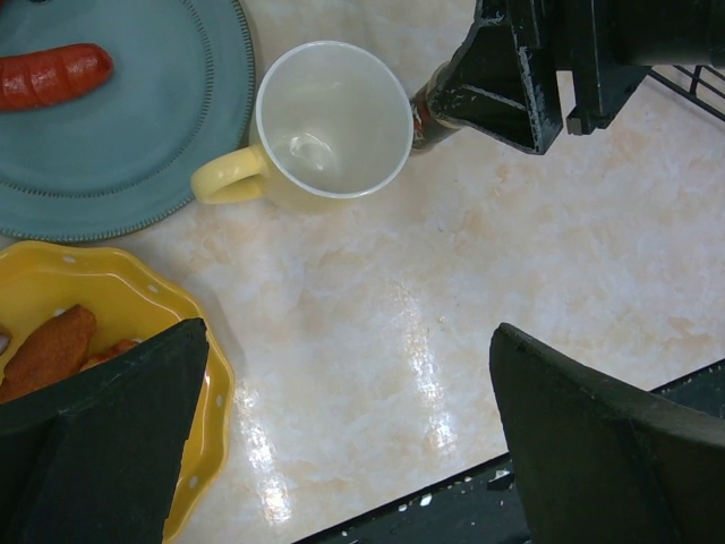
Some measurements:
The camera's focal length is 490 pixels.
Q: In millimetres, what is the displacement from the camera's optical center to the red sausage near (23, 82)? Use the axes x right, y down, z forward.
A: (-177, -105, 268)
